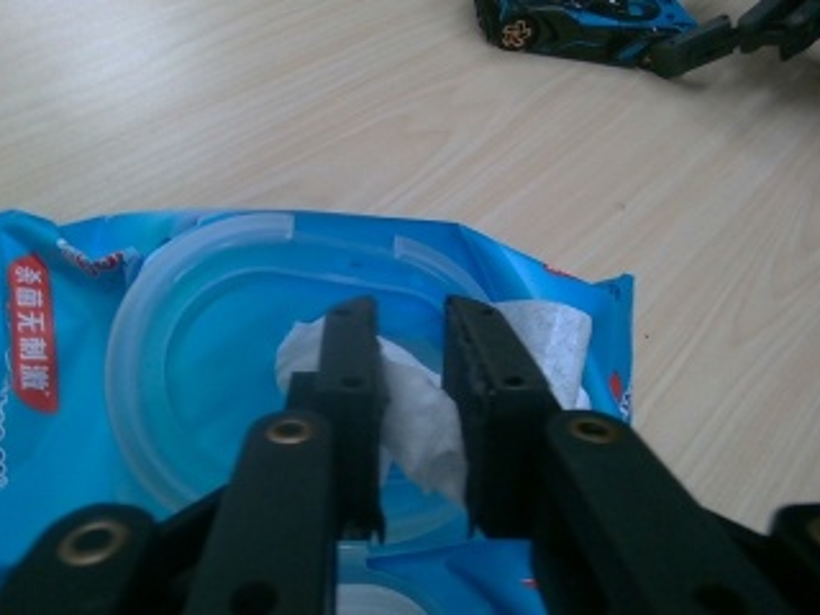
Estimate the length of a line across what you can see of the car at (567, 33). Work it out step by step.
Actual size ≈ 11.7 cm
Edge pixels: (483, 33), (682, 33)
Size in the image = 682 − 483 = 199 px
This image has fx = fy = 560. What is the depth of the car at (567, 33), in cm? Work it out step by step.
Distance from the camera = focal length × actual size ÷ size in the image = 560 × 11.7 ÷ 199 = 32.9 cm
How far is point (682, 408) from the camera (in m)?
0.228
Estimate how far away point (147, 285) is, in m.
0.129
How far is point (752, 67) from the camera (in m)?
0.360
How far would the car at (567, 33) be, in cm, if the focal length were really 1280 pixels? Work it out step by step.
Distance from the camera = focal length × actual size ÷ size in the image = 1280 × 11.7 ÷ 199 = 75.3 cm
